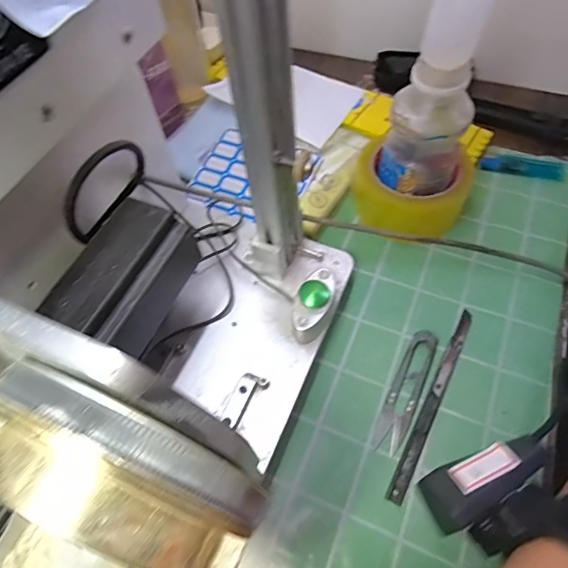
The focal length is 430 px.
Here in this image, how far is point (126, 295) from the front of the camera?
0.265 metres

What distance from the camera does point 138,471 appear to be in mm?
132

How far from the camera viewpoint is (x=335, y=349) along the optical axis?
14.26 inches

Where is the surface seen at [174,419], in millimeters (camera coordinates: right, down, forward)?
(-38, 47, 150)

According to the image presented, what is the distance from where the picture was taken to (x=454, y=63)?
0.305 metres

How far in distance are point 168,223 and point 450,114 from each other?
0.738ft

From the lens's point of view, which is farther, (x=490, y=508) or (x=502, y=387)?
(x=502, y=387)

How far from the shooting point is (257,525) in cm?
29.7

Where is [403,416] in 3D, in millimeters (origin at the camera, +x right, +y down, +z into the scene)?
(91, 101, 328)

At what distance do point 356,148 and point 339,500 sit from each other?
342mm

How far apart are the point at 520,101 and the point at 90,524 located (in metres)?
0.596

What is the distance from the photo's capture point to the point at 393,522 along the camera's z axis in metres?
0.296

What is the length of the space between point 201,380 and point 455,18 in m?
0.306

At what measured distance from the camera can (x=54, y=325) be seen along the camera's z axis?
0.147 metres

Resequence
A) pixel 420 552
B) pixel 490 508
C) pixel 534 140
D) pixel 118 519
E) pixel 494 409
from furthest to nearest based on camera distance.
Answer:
pixel 534 140
pixel 494 409
pixel 420 552
pixel 490 508
pixel 118 519

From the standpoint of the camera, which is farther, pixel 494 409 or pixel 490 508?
pixel 494 409

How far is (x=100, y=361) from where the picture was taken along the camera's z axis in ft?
0.461

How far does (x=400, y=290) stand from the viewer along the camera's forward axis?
15.23 inches

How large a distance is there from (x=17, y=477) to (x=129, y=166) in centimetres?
25.0

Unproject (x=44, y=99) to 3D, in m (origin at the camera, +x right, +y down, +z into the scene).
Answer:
(-0.116, -0.089, 0.209)

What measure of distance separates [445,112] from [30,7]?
27.2 cm

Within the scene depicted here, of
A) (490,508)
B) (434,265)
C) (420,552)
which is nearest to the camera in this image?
(490,508)

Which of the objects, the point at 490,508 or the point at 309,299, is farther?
the point at 309,299
